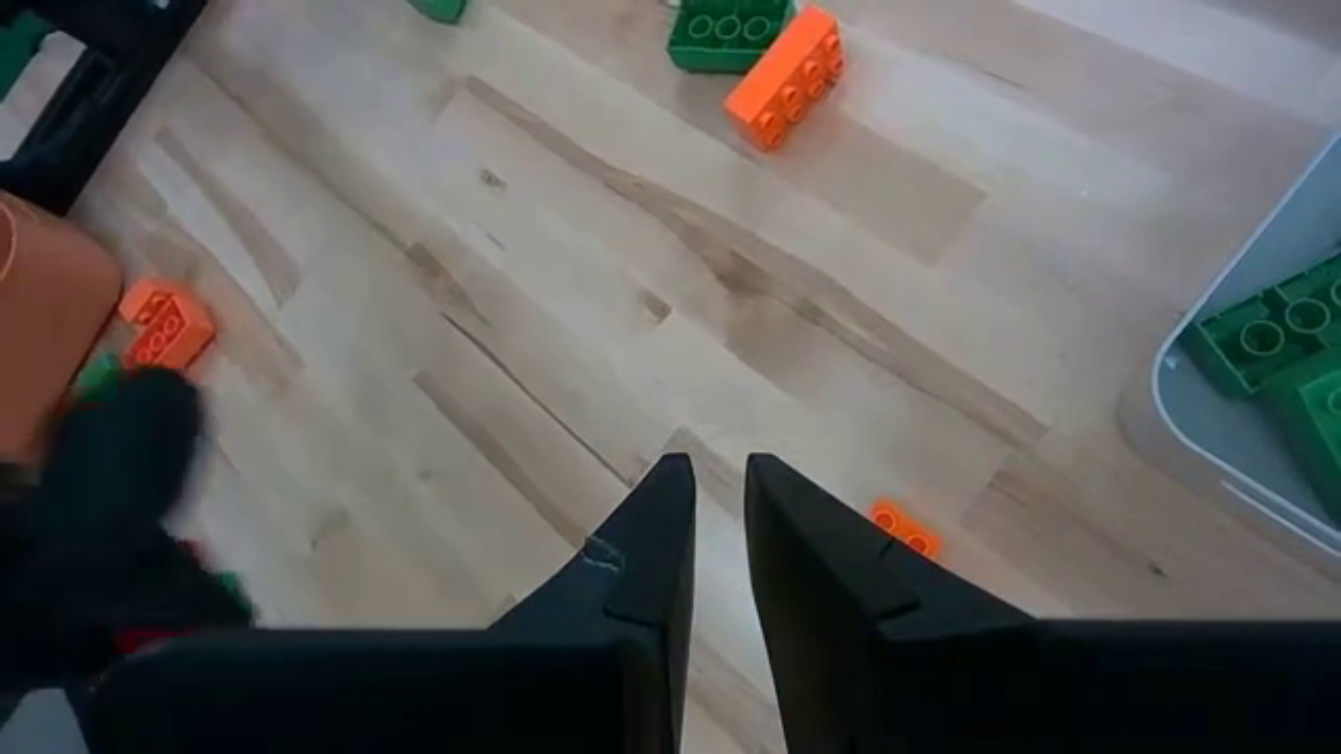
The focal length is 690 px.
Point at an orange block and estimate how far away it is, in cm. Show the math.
Pixel: (799, 70)
Opposite edges: (764, 56), (815, 99)
Size in the image = √((815 - 764)² + (99 - 56)²) = 67 px
Real size ≈ 3.5 cm
Depth = focal length × real size / size in the image = 690 × 3.5 / 67 = 36.0 cm
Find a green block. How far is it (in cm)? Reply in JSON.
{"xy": [723, 32], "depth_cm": 36.2}
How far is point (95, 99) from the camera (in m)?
0.570
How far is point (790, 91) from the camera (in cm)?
33.2
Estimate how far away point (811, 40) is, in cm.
32.8
